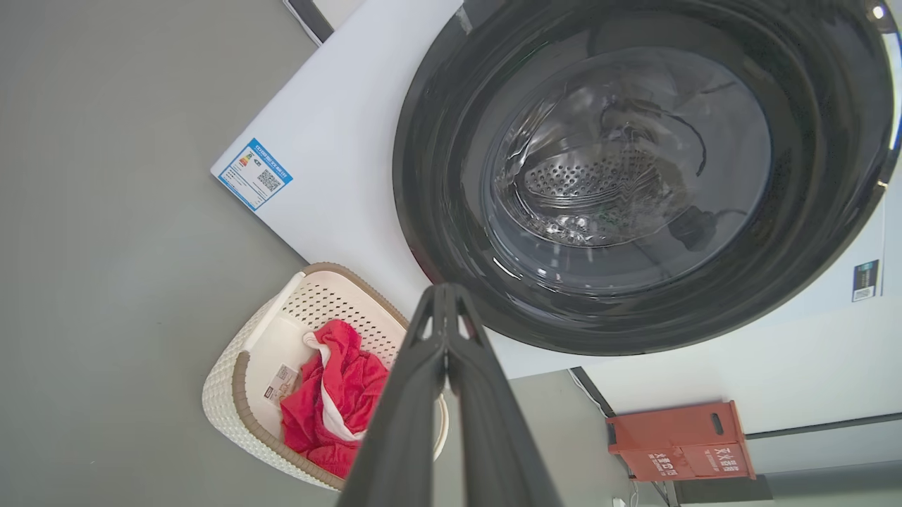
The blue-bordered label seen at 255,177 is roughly 0.073 metres across.
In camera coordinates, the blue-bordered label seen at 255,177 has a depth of 0.513 metres.
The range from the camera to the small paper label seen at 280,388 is 0.502 metres.
